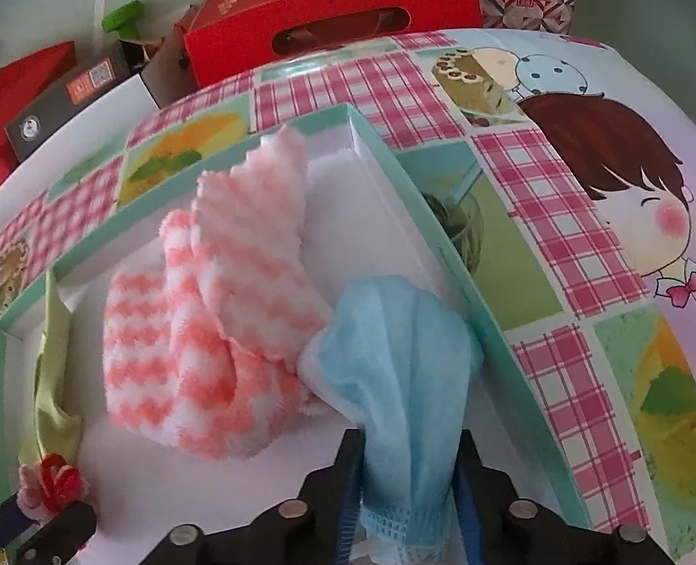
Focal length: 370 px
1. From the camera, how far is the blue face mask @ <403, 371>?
Seen from the camera, the blue face mask @ <403, 371> lies at a depth of 3.7 inches.
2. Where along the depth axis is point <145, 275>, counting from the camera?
Point <145, 275> appears at a camera distance of 6.8 inches.
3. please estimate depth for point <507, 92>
The camera is separated from point <507, 92> by 8.4 inches.
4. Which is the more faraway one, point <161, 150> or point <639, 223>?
Comparing point <639, 223> and point <161, 150>, the more distant object is point <161, 150>.
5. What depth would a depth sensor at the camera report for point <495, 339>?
Measured from the camera, point <495, 339> is 4.2 inches away.
